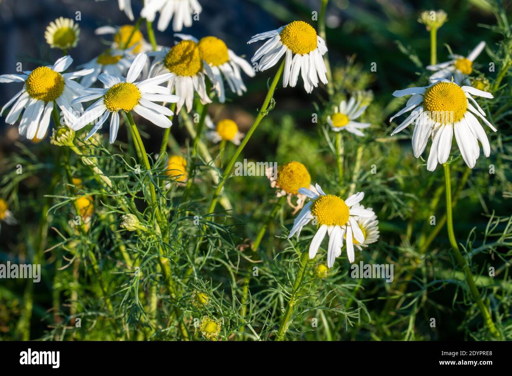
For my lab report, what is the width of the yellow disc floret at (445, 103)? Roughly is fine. About 14 mm
